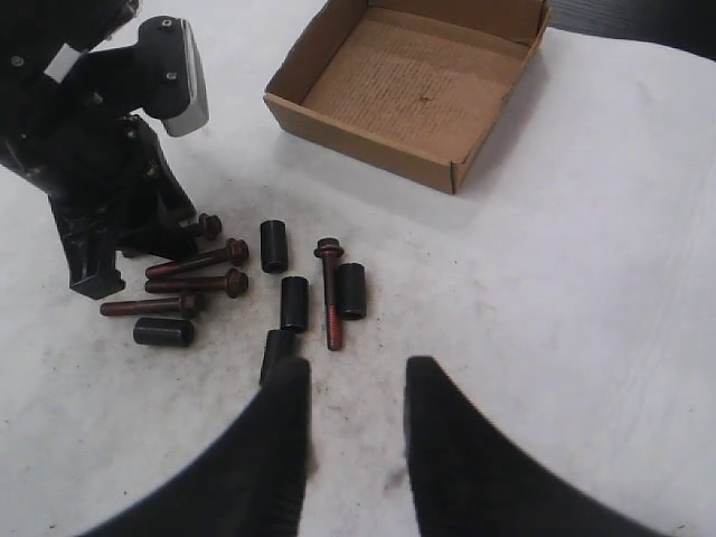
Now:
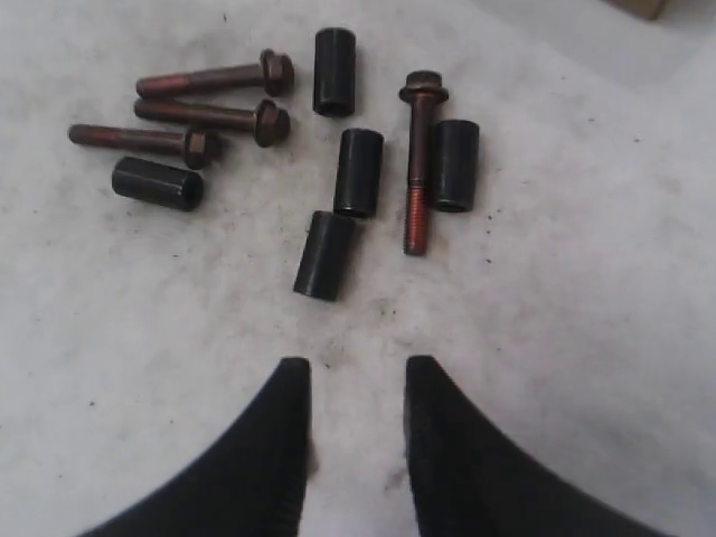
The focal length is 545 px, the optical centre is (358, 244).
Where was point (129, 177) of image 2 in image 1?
[145, 330]
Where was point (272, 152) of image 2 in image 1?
[238, 301]
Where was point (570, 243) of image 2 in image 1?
[427, 327]
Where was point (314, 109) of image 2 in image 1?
[263, 269]
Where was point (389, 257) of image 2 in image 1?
[319, 354]
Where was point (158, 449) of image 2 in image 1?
hidden
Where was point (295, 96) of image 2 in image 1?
[250, 264]
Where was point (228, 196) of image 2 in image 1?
[211, 333]
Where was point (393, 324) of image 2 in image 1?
[326, 397]
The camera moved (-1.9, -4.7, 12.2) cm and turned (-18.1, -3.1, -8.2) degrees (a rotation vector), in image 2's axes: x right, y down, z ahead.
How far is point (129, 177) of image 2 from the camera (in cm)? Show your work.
Same point in image 1: (145, 330)
Lens distortion: small
Without the rotation = (145, 330) rotated by (18.1, 3.1, 8.2) degrees = (179, 128)
Shift in x = 179 − 129 = 50 px
Pixels from centre = 179 − 358 = -179 px
Depth = (focal length × move right − pixels from centre × move ahead) ÷ shift = (545 × (-1.9) − (-179) × 12.2) ÷ 50 = (-1035.5 − (-2183.8)) ÷ 50 = 1148.3 ÷ 50 = 23.0 cm
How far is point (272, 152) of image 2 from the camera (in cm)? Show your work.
Same point in image 1: (238, 301)
Lens distortion: small
Without the rotation = (238, 301) rotated by (18.1, 3.1, 8.2) degrees = (272, 112)
Shift in y = 112 − 152 = -40 px
Pixels from centre = 112 − 244 = -132 px
Depth = (focal length × move down − pixels from centre × move ahead) ÷ shift = (545 × (-4.7) − (-132) × 12.2) ÷ (-40) = (-2561.5 − (-1610.4)) ÷ (-40) = -951.1 ÷ (-40) = 23.8 cm
